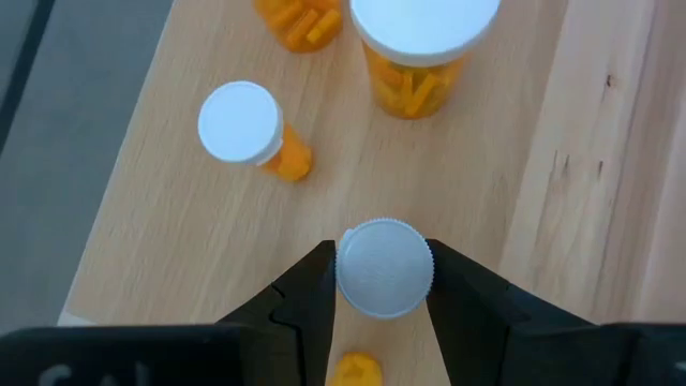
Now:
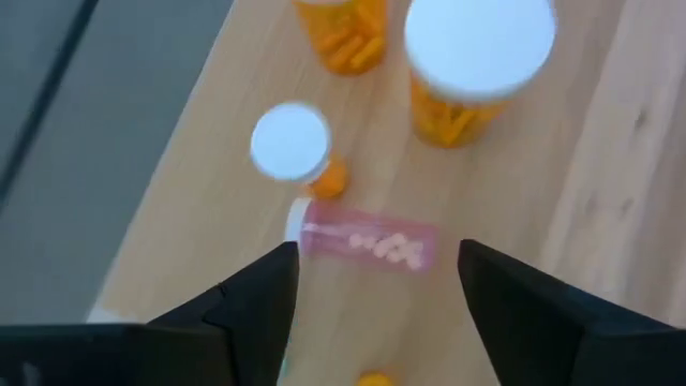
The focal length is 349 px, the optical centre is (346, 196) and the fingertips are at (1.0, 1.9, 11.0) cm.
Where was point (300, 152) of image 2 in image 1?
[250, 132]
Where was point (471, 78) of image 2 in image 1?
[421, 40]
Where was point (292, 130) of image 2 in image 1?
[240, 108]
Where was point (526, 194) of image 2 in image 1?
[495, 160]
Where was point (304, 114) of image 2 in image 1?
[254, 90]
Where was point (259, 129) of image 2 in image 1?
[205, 109]
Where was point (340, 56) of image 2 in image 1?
[295, 31]
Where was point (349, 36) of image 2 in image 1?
[303, 11]
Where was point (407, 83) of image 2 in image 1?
[363, 54]
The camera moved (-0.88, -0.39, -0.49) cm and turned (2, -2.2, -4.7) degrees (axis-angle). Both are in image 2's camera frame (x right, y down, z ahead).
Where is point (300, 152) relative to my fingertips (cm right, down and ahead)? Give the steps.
In image 1: (250, 132)
Lens distortion: small
Without the rotation = (250, 132) rotated by (-2, 2.2, 4.7) degrees = (270, 138)
Shift in x = 270 - 300 = -30 px
Pixels from centre = 270 - 346 = -76 px
Depth = (focal length * move right - pixels from centre * move ahead) / shift = (349 * (-0.88) - (-76) * (-0.49)) / (-30) = (-307.12 - 37.24) / (-30) = -344.36 / (-30) = 11.5 cm
Right of the camera = (x - centre x) * depth / focal length = (300 - 346) * 11.5 / 349 = -1.5 cm
Down from the camera = (y - centre y) * depth / focal length = (152 - 196) * 11.5 / 349 = -1.4 cm
From the fingertips = (right, down, depth) - fingertips = (-1.5, -1.4, 11.5) - (1.0, 1.9, 11.0) = (-2.5, -3.3, 0.5) cm
Between the fingers? no
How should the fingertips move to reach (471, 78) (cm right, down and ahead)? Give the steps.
In image 1: (421, 40)
Lens distortion: small
Without the rotation = (421, 40) rotated by (-2, 2.2, 4.7) degrees = (446, 60)
Shift in x = 446 - 471 = -25 px
Pixels from centre = 446 - 346 = 100 px
Depth = (focal length * move right - pixels from centre * move ahead) / shift = (349 * (-0.88) - 100 * (-0.49)) / (-25) = (-307.12 - (-49)) / (-25) = -258.12 / (-25) = 10.3 cm
Right of the camera = (x - centre x) * depth / focal length = (471 - 346) * 10.3 / 349 = 3.7 cm
Down from the camera = (y - centre y) * depth / focal length = (78 - 196) * 10.3 / 349 = -3.5 cm
From the fingertips = (right, down, depth) - fingertips = (3.7, -3.5, 10.3) - (1.0, 1.9, 11.0) = (2.7, -5.4, -0.7) cm
Between the fingers? no
